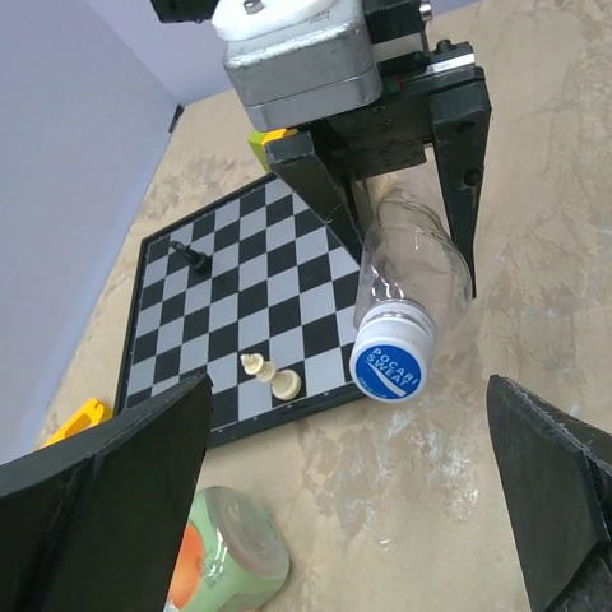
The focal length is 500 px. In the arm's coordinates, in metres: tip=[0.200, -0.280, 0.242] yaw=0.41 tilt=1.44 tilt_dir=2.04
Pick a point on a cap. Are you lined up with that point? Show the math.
Cap: at (393, 361)
Going straight down, the gripper lands at: (521, 521)
Error right in the picture ≈ 0.004 m
Error up in the picture ≈ 0.021 m
Picture right, in the arm's axes = (cos(yaw), sin(yaw)) = (cos(0.41), sin(0.41)) = (0.917, 0.399)
Picture up, in the arm's axes = (-sin(yaw), cos(yaw)) = (-0.399, 0.917)
Move = error right · picture right + error up · picture up = 0.004 · (0.917, 0.399) + 0.021 · (-0.399, 0.917) = (-0.005, 0.021) m
New position = tip + move = (0.200, -0.280) + (-0.005, 0.021) = (0.195, -0.259) m
Length of the move = √((-0.005)² + 0.021²) = 0.022 m
Lined up (within 0.02 m)? 0.022 ≥ 0.02, so no
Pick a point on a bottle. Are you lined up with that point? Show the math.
Bottle: at (412, 262)
Going straight down, the gripper lands at: (521, 521)
Error right in the picture ≈ 0.009 m, ignoring height (the point only appears left of the landing spot because of the viewpoint)
Error up in the picture ≈ 0.073 m
Picture right, in the arm's axes = (cos(yaw), sin(yaw)) = (cos(0.41), sin(0.41)) = (0.917, 0.399)
Picture up, in the arm's axes = (-sin(yaw), cos(yaw)) = (-0.399, 0.917)
Move = error right · picture right + error up · picture up = 0.009 · (0.917, 0.399) + 0.073 · (-0.399, 0.917) = (-0.021, 0.071) m
New position = tip + move = (0.200, -0.280) + (-0.021, 0.071) = (0.179, -0.209) m
Length of the move = √((-0.021)² + 0.071²) = 0.074 m
Lined up (within 0.02 m)? 0.074 ≥ 0.02, so no
